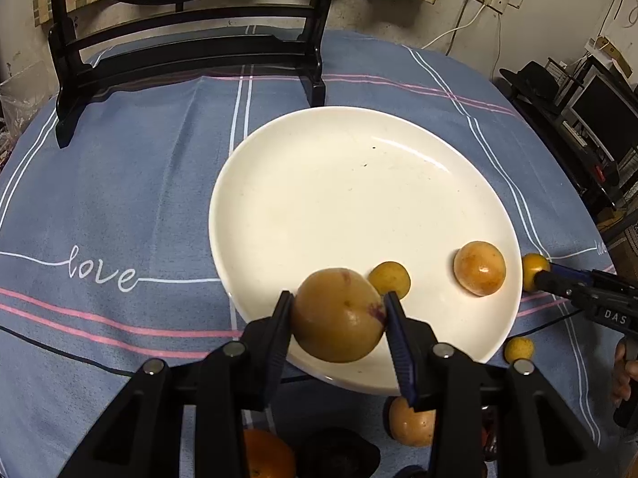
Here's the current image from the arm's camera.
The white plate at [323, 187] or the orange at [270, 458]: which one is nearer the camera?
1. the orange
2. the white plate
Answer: 1.
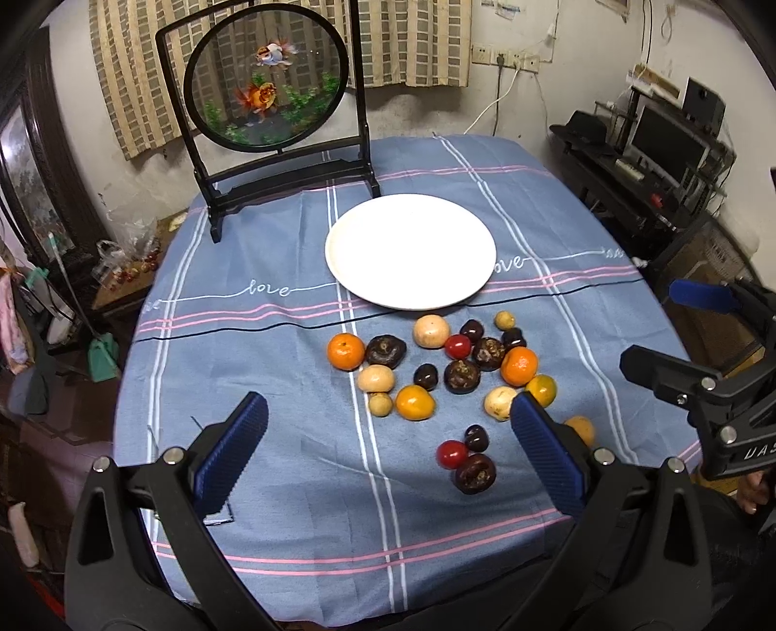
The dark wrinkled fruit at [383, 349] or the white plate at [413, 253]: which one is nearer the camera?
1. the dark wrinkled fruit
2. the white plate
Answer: 1.
